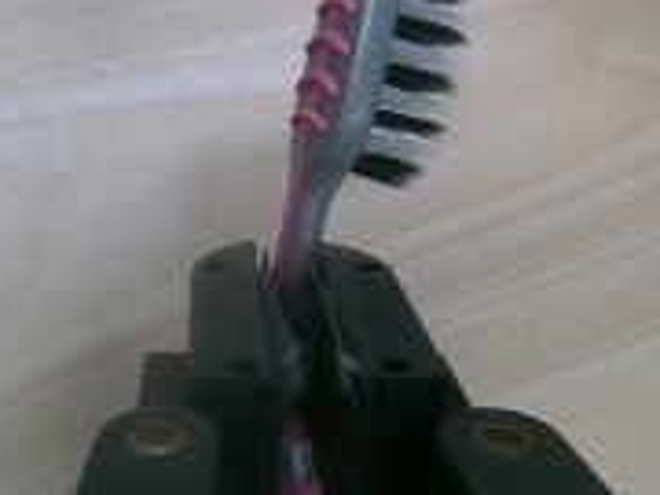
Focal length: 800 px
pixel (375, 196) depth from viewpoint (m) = 0.161
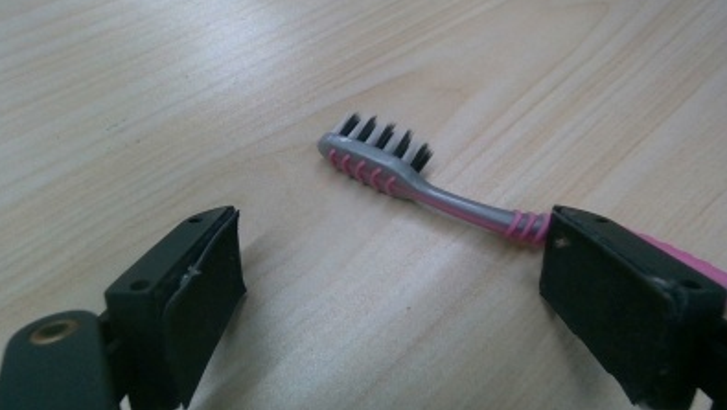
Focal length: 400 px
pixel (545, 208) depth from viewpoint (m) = 0.118
